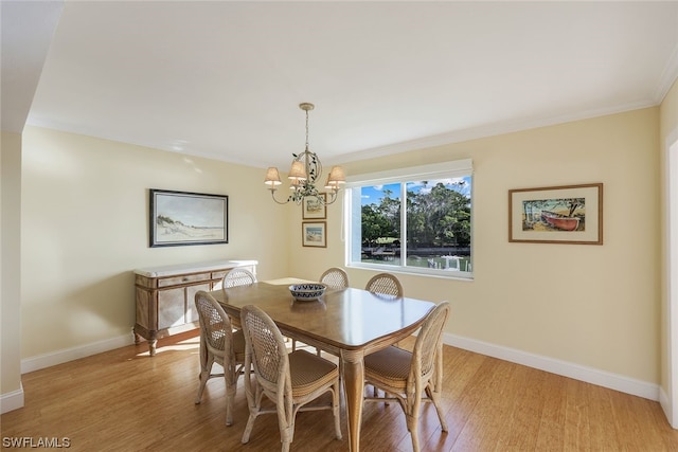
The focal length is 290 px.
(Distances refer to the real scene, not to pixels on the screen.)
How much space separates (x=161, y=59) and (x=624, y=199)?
12.4 feet

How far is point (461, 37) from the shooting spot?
166 cm

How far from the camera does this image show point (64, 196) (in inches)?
120

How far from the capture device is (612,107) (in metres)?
2.58

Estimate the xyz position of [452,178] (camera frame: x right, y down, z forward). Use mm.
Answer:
(1399, -586, 3619)

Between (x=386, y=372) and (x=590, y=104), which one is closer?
(x=386, y=372)

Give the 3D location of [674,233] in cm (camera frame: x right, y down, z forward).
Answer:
(243, 5, 214)

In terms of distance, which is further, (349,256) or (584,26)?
(349,256)

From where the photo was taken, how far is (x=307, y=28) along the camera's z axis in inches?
62.6

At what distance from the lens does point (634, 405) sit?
2352mm

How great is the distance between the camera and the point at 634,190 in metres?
2.53

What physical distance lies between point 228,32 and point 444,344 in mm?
3678

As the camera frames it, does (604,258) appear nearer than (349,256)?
Yes

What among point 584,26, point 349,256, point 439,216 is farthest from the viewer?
point 349,256

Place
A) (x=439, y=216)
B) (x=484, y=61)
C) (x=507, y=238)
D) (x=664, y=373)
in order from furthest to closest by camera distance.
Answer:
(x=439, y=216) → (x=507, y=238) → (x=664, y=373) → (x=484, y=61)

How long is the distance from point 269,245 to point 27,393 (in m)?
3.17

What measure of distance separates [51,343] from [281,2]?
12.6ft

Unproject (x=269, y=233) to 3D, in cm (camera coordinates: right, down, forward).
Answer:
(-120, 13, 511)

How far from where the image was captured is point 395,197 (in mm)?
4164

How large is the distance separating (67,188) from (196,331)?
218 cm

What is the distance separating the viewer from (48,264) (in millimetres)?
2979

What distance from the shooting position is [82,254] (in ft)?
10.4

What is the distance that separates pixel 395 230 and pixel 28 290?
4092mm
